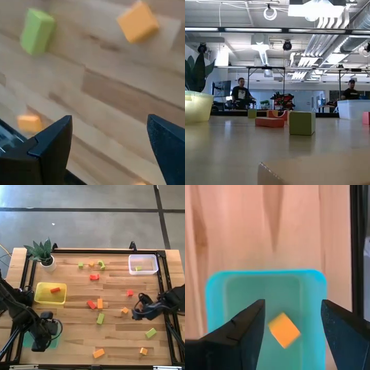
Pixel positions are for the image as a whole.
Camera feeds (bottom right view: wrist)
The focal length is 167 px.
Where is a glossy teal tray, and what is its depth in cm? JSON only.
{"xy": [217, 295], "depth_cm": 22.9}
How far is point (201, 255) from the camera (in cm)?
22.1
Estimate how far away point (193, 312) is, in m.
0.225
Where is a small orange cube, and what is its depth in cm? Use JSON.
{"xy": [284, 329], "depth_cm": 22.2}
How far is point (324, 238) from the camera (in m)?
0.253
